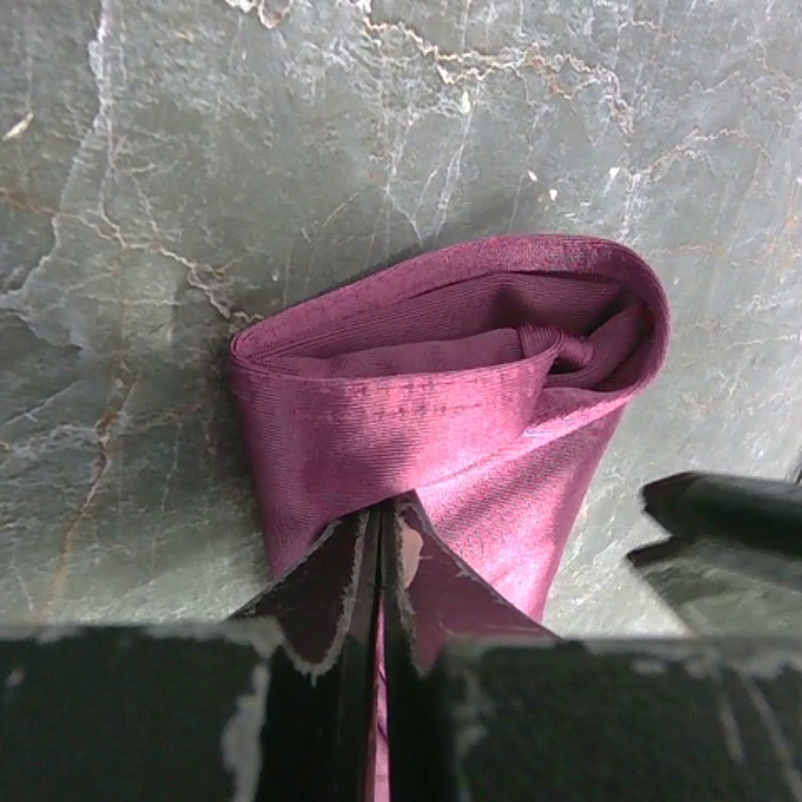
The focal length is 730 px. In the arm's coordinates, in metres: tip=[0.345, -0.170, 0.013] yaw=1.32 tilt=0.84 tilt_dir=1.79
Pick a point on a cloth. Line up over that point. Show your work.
Cloth: pixel (438, 383)
Going straight down, the gripper lands at: (354, 478)
Gap right in the image ≈ -0.006 m (measured in the arm's xy plane; from this camera angle, the point appears right of the landing spot)
Gap up in the image ≈ 0.037 m
Image right, in the arm's axes = (cos(yaw), sin(yaw)) = (cos(1.32), sin(1.32)) = (0.248, 0.969)
Image up, in the arm's axes = (-sin(yaw), cos(yaw)) = (-0.969, 0.248)
Move = gap right × image right + gap up × image up = -0.006 × (0.248, 0.969) + 0.037 × (-0.969, 0.248) = (-0.037, 0.003) m
Target = tip + move = (0.345, -0.170) + (-0.037, 0.003) = (0.308, -0.167) m
Distance to move = √((-0.037)² + 0.003²) = 0.037 m
Lined up to begin with (within 0.02 m)? 0.037 ≥ 0.02, so no
